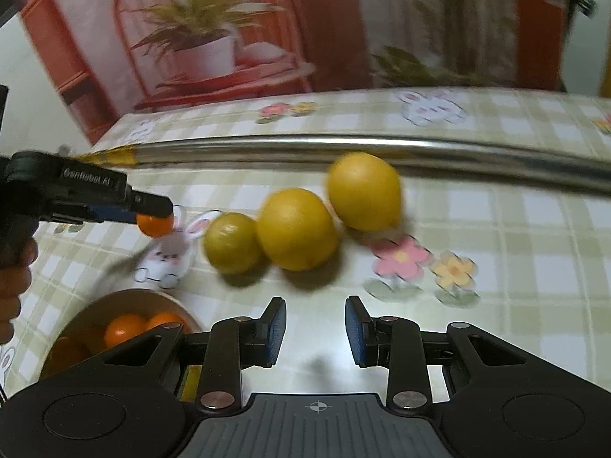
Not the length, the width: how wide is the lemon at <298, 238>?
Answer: around 0.056 meters
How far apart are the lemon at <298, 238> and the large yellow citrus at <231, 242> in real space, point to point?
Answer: around 0.057 meters
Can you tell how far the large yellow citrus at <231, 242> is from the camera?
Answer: around 0.252 meters
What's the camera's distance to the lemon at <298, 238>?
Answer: around 0.234 meters
